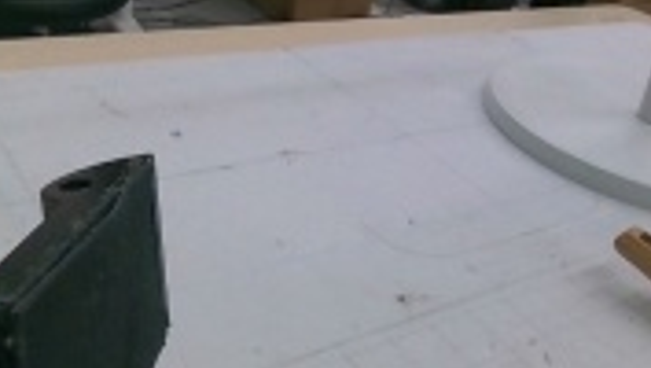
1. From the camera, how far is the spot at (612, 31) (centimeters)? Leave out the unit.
69.6
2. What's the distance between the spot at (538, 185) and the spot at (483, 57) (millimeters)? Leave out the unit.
191
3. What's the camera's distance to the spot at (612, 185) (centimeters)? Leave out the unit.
41.6
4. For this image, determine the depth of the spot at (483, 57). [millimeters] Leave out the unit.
582
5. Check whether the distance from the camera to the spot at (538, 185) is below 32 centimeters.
nope
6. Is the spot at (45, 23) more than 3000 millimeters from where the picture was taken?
nope
